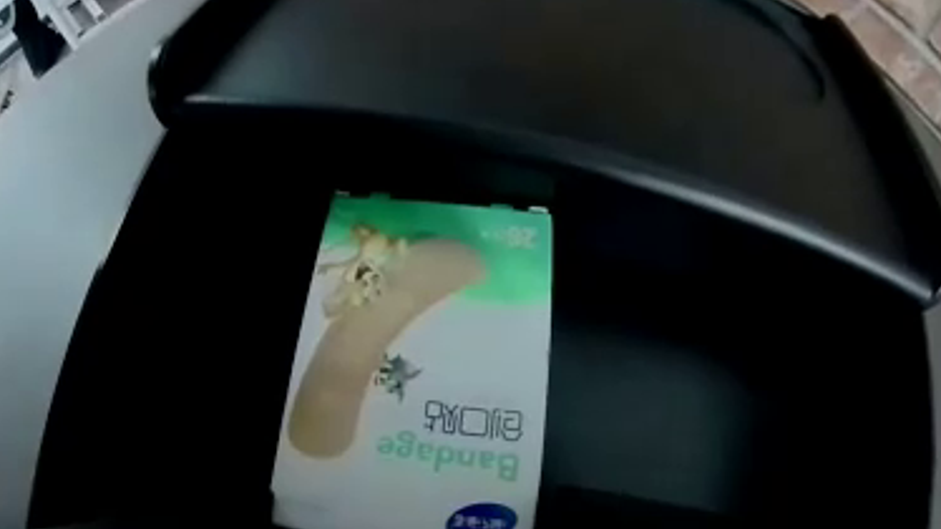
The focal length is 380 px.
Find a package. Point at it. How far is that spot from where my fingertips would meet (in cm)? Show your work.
Where the fingertips would meet: at (396, 478), depth: about 10.7 cm
Package: at (411, 424), depth: about 8.4 cm
Ahead = object depth - fingertip depth = 8.4 - 10.7 = -2.3 cm
Right of the fingertips: about 0.5 cm
Down from the fingertips: about -2.5 cm
Distance = sqrt(ahead^2 + right^2 + down^2) = sqrt((-2.3)^2 + 0.5^2 + (-2.5)^2) = 3.4 cm
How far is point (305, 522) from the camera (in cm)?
7.9
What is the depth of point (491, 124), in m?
0.081
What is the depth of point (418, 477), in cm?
8.0
